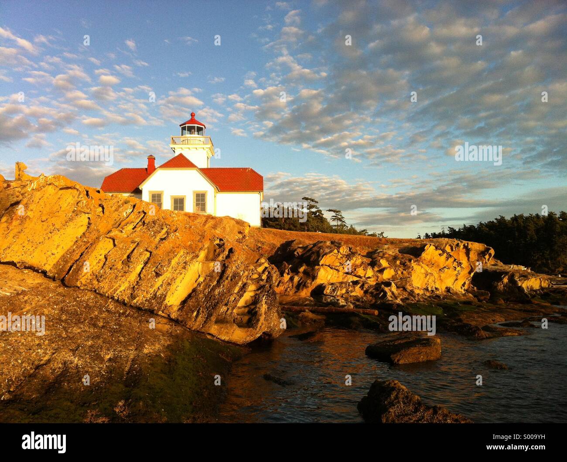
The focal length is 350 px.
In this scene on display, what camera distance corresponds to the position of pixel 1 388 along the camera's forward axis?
32.4ft

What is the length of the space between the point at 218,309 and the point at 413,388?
9983 millimetres

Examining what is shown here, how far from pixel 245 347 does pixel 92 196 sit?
11372 mm

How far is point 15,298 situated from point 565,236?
93855 mm

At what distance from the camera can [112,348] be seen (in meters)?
12.8

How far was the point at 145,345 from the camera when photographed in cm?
1377

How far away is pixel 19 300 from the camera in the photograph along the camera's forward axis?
12859mm

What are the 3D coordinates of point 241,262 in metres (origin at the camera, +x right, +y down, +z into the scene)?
(-2.37, 1.75, 19.94)

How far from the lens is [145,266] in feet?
55.4

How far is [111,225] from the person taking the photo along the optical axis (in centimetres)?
1775

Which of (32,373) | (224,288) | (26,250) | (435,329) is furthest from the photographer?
(435,329)

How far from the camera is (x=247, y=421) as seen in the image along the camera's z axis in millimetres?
11703

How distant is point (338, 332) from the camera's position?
25953 millimetres

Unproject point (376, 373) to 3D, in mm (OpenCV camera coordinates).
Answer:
(4511, 6931, 17250)

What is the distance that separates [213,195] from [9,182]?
1111 inches

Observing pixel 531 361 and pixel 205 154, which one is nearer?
pixel 531 361

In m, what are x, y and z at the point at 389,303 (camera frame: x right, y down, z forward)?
(10.01, 6.84, 33.41)

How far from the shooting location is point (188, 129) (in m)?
52.4

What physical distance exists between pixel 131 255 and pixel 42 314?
15.0ft

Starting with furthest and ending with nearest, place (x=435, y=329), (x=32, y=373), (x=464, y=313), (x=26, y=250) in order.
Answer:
1. (x=464, y=313)
2. (x=435, y=329)
3. (x=26, y=250)
4. (x=32, y=373)

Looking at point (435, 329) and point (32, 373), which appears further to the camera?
point (435, 329)

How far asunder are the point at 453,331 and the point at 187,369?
21207mm
